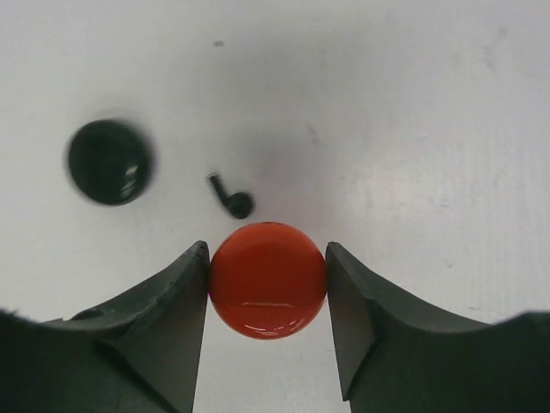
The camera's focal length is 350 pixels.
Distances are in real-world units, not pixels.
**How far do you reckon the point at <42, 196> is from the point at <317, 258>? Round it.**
about 18cm

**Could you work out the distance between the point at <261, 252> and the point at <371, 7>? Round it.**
about 15cm

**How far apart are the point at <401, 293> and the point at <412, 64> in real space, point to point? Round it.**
about 15cm

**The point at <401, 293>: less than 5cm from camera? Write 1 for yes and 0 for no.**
0

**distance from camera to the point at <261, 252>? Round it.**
about 13cm

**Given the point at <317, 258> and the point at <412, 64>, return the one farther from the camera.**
the point at <412, 64>

